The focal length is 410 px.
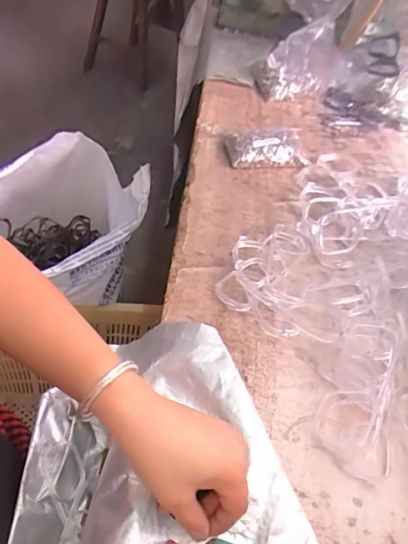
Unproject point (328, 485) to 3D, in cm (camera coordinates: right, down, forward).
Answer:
(11.8, 19.8, 36.7)

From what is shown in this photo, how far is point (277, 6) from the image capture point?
0.912 metres

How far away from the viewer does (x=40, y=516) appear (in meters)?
0.331

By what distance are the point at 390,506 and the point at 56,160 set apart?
918 mm

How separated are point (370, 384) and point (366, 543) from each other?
0.153 meters

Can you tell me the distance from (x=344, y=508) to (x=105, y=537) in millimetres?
217

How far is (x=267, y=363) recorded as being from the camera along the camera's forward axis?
1.511 feet

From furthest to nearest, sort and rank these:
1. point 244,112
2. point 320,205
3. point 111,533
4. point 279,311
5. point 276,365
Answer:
point 244,112
point 320,205
point 279,311
point 276,365
point 111,533

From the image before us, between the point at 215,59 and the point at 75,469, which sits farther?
the point at 215,59

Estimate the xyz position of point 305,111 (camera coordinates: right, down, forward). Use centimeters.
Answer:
(15.2, -23.1, 84.1)

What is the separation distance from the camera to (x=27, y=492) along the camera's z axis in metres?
0.340

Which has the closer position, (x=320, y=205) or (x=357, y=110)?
(x=320, y=205)

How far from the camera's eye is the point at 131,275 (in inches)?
67.09

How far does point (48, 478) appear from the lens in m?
0.362

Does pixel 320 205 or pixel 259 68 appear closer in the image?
pixel 320 205

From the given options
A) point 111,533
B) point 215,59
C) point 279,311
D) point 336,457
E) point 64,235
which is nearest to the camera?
point 111,533

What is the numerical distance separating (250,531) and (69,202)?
37.72 inches

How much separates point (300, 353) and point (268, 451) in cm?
15.3

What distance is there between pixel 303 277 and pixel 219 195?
17.5 centimetres

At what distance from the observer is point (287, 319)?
506 mm

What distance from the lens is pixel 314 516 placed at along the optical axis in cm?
34.2

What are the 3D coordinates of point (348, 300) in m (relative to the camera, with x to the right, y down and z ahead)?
(0.158, 0.044, 0.514)

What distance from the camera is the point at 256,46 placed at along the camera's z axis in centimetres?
93.6
